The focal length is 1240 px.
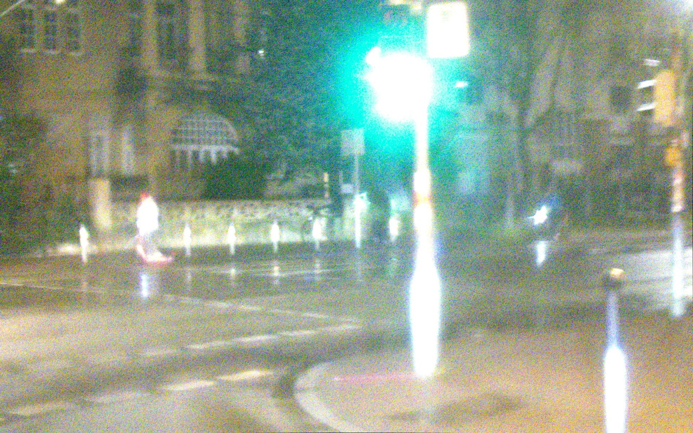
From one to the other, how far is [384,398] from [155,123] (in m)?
31.5

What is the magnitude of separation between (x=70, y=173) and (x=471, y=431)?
27.5 metres

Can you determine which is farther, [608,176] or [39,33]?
[608,176]

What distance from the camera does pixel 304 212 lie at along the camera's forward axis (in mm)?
38984

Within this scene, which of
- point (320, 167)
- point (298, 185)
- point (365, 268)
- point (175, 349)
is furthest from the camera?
point (298, 185)

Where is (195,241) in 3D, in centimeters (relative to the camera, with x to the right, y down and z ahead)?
(-392, 76, 3250)

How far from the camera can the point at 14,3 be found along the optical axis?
38455mm

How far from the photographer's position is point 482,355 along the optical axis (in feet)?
38.9

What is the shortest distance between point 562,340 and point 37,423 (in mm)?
6242

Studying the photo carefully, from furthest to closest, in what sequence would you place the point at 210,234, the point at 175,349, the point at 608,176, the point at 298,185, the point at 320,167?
the point at 608,176 > the point at 298,185 > the point at 320,167 > the point at 210,234 > the point at 175,349

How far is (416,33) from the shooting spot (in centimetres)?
1035

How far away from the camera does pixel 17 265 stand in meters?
31.7

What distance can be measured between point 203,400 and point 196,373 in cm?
151

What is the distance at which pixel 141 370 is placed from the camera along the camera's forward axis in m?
11.5

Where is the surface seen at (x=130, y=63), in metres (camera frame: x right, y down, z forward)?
(-7.15, -4.94, 41.43)

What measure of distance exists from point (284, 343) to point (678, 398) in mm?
5442

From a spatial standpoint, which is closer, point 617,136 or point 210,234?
point 210,234

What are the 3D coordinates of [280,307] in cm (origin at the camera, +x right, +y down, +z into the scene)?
(-91, 135, 1767)

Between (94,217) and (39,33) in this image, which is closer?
(94,217)

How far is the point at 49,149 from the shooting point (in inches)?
1556

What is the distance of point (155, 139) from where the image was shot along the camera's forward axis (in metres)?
40.2

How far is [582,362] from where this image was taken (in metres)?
10.8

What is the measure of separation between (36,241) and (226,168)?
9.71 m
